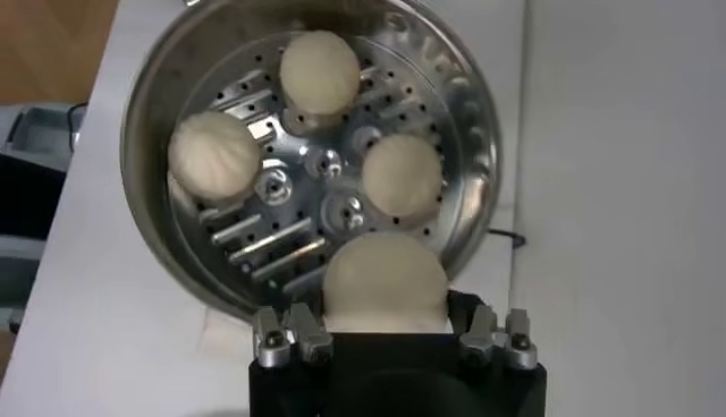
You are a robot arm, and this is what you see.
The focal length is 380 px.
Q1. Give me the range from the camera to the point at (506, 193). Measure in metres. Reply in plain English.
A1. The point at (506, 193) lies at roughly 0.541 m from the camera.

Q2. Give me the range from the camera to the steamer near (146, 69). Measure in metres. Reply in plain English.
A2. The steamer near (146, 69) lies at roughly 0.285 m from the camera.

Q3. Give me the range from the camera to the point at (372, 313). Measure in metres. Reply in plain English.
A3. The point at (372, 313) lies at roughly 0.220 m from the camera.

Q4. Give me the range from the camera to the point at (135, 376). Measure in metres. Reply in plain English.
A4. The point at (135, 376) lies at roughly 0.445 m from the camera.

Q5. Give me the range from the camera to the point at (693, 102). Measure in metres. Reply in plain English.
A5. The point at (693, 102) lies at roughly 0.600 m from the camera.

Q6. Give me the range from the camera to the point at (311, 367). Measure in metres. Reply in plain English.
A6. The point at (311, 367) lies at roughly 0.146 m from the camera.

